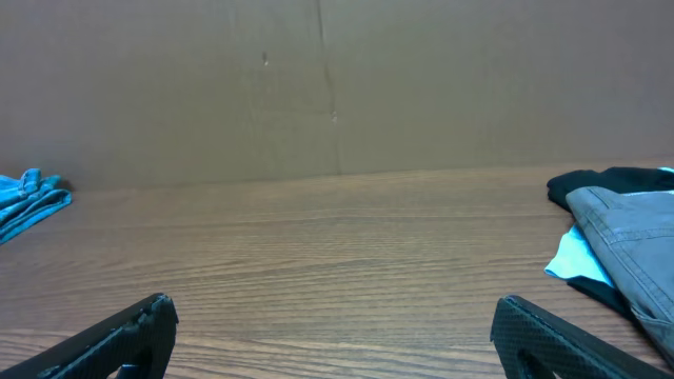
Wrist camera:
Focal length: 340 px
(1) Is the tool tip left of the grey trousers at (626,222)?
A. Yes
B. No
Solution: A. Yes
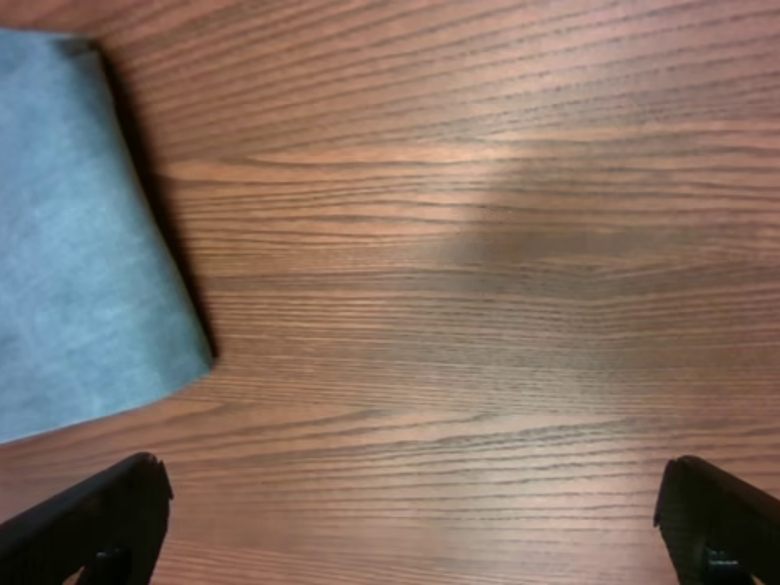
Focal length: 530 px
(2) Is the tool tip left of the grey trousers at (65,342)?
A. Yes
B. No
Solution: B. No
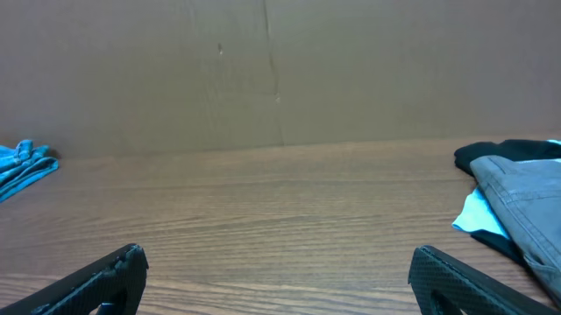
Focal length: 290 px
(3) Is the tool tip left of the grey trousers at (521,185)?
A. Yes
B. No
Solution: A. Yes
